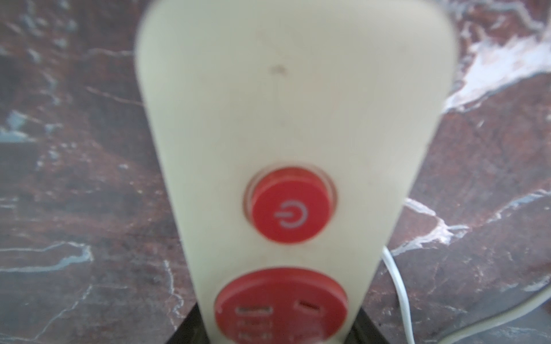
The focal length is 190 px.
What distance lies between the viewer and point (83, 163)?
0.064 m

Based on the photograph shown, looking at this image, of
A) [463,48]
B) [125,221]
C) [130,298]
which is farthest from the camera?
[130,298]

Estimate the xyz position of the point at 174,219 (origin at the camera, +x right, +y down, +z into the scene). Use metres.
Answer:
(-0.040, 0.018, 0.076)

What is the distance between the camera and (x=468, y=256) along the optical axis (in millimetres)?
95

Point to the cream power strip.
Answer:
(294,103)

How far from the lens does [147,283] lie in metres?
0.092

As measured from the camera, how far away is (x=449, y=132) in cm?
6.6

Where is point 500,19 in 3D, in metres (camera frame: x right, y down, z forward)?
(0.061, -0.038, 0.052)

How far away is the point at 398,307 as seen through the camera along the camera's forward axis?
0.369 ft

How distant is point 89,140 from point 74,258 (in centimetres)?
5.7

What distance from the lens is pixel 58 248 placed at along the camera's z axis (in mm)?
80

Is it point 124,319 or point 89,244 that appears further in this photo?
point 124,319

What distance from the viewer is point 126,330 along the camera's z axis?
109mm

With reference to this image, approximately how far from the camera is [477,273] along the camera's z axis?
10.2 centimetres

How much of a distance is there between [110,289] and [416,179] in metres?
0.144

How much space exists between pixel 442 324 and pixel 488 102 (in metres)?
0.135

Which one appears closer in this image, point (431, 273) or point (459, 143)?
point (459, 143)

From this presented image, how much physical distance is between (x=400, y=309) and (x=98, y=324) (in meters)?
0.171
